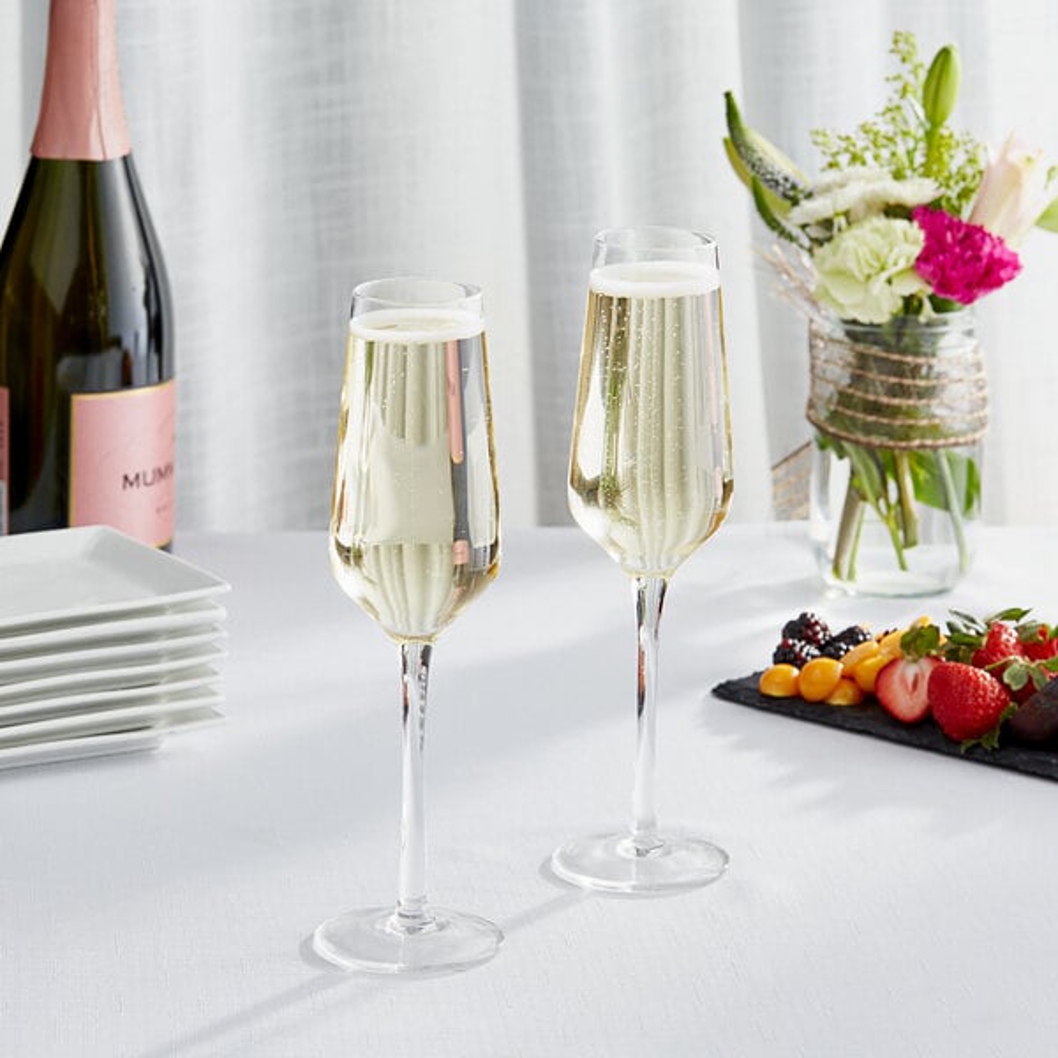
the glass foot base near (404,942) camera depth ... 104.9 centimetres
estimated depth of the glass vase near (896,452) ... 148.5 centimetres
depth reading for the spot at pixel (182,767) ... 121.4 centimetres
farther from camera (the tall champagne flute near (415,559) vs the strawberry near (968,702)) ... the strawberry
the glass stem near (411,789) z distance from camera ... 102.9 centimetres
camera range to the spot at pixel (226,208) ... 206.2 centimetres
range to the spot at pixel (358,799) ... 118.5 centimetres
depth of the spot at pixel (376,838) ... 114.4 centimetres
